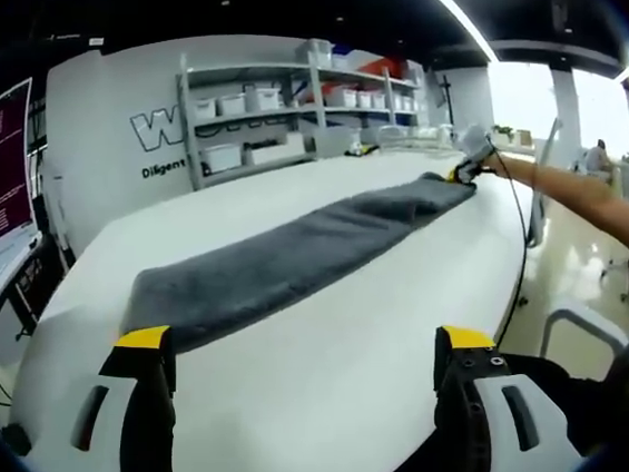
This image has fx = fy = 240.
Could you check which is nearer to the camera, the towel seen at (275, 267) or the shelves seen at (265, 128)?
=> The towel, by the look of it.
Could you check which is nearer to the camera, the wall seen at (109, 174) or the table seen at (321, 373)?
=> The table, by the look of it.
Could you check which is nearer to the camera, the spot at pixel (410, 82) or the spot at pixel (273, 141)?
=> The spot at pixel (273, 141), by the look of it.
Could you check which is nearer to the camera, the spot at pixel (380, 55) or the spot at pixel (321, 58)?
=> The spot at pixel (321, 58), by the look of it.
Could you check which is nearer to the camera, the spot at pixel (415, 69) or the spot at pixel (482, 360)?
=> The spot at pixel (482, 360), by the look of it.
